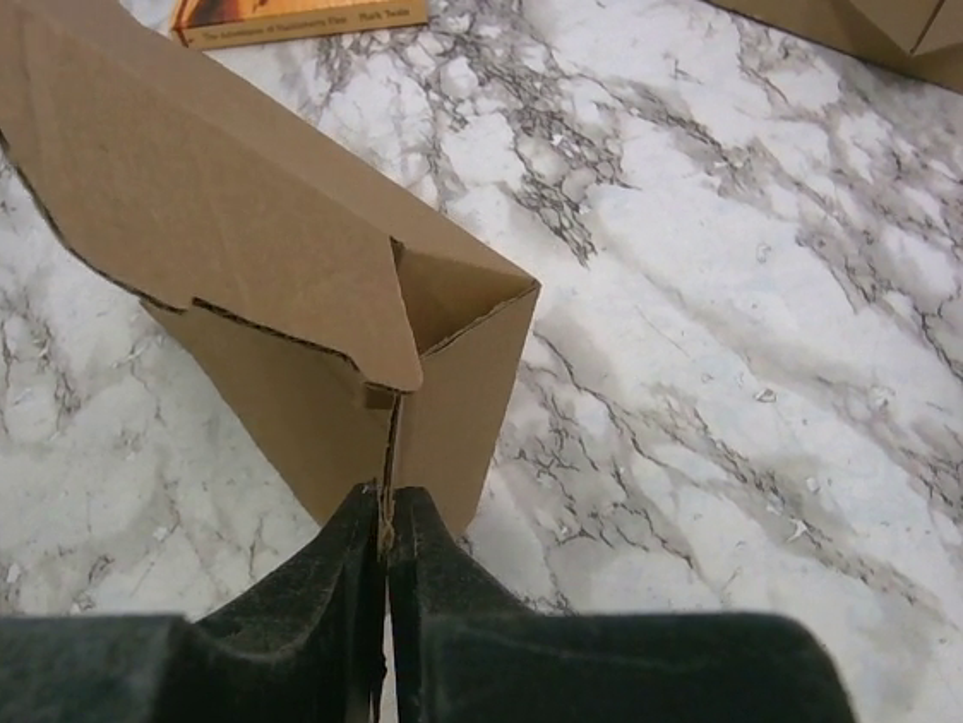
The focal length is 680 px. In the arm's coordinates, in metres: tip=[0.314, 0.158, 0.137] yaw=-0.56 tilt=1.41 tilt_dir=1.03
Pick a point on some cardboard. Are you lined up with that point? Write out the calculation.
Cardboard: at (912, 38)
Where the gripper would land if it went straight down: (387, 497)
Error right in the picture ~ 0.236 m
Error up in the picture ~ 0.250 m
Picture right, in the arm's axes = (cos(yaw), sin(yaw)) = (cos(-0.56), sin(-0.56)) = (0.847, -0.531)
Picture up, in the arm's axes = (-sin(yaw), cos(yaw)) = (0.531, 0.847)
Move = error right * picture right + error up * picture up = 0.236 * (0.847, -0.531) + 0.250 * (0.531, 0.847) = (0.333, 0.086) m
New position = tip + move = (0.314, 0.158) + (0.333, 0.086) = (0.647, 0.244) m
Length of the move = sqrt(0.333**2 + 0.086**2) = 0.344 m
Lined up (within 0.02 m)? 0.344 >= 0.02, so no
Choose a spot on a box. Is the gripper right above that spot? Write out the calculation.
Box: at (261, 26)
Where the gripper would land if it went straight down: (387, 497)
Error right in the picture ~ -0.105 m
Error up in the picture ~ 0.388 m
Picture right, in the arm's axes = (cos(yaw), sin(yaw)) = (cos(-0.56), sin(-0.56)) = (0.847, -0.531)
Picture up, in the arm's axes = (-sin(yaw), cos(yaw)) = (0.531, 0.847)
Move = error right * picture right + error up * picture up = -0.105 * (0.847, -0.531) + 0.388 * (0.531, 0.847) = (0.117, 0.384) m
New position = tip + move = (0.314, 0.158) + (0.117, 0.384) = (0.431, 0.542) m
Length of the move = sqrt(0.117**2 + 0.384**2) = 0.401 m
Lined up (within 0.02 m)? 0.401 >= 0.02, so no
